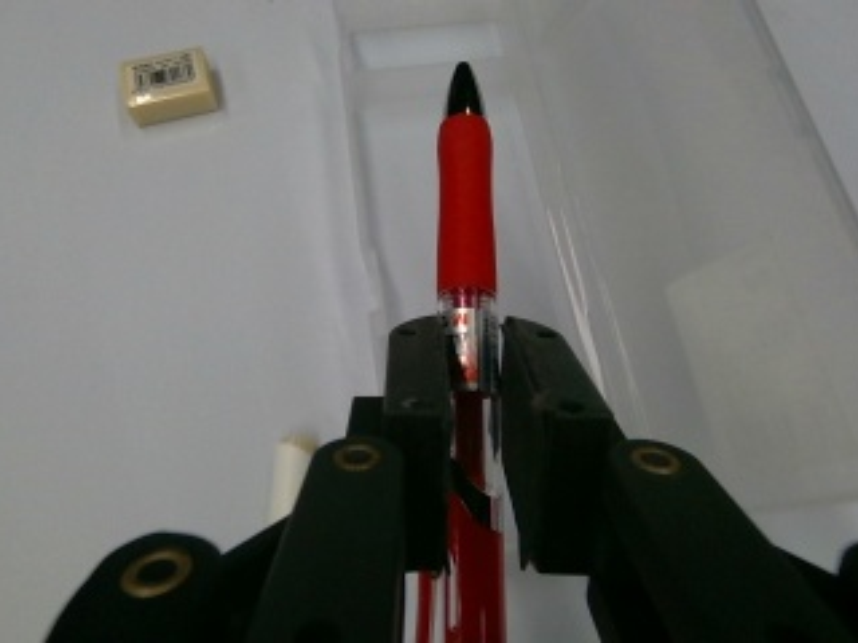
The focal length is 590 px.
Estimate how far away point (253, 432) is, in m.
0.19
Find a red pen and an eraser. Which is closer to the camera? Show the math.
Red pen: pixel (465, 234), depth ≈ 9.9 cm
Eraser: pixel (164, 79), depth ≈ 22.1 cm
Comparison: 9.9 < 22.1
Closer to the camera: red pen
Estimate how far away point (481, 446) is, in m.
0.09
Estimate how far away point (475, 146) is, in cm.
10.7
